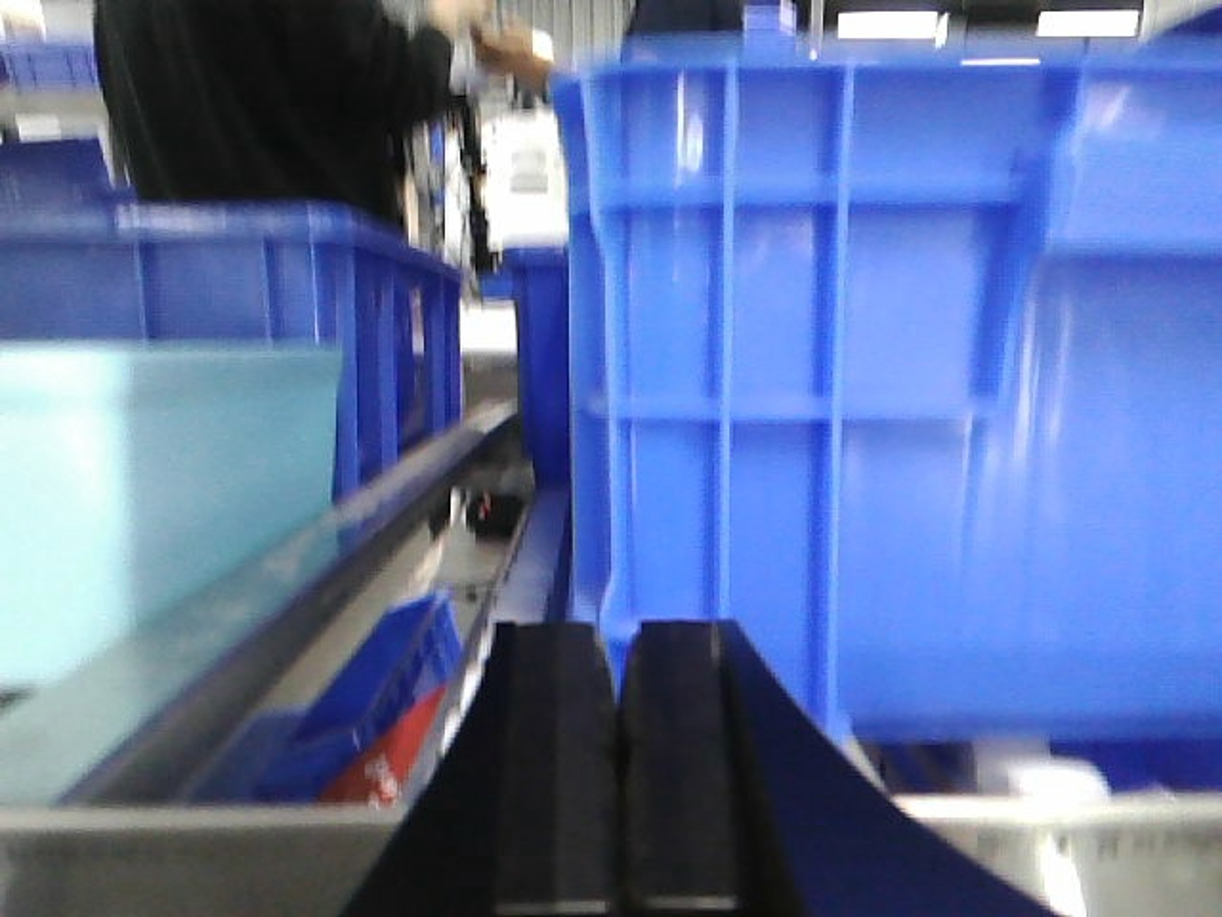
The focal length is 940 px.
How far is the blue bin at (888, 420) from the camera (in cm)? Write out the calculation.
True size ≈ 17.8 cm
Edges: (888, 56), (888, 738)
Size in pixels = 738 - 56 = 682 px
Distance from the camera = focal length × true size / size in pixels = 940 × 17.8 / 682 = 24.5 cm
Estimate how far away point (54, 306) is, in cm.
50.6
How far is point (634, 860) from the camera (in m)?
0.076
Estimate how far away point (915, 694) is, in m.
0.258
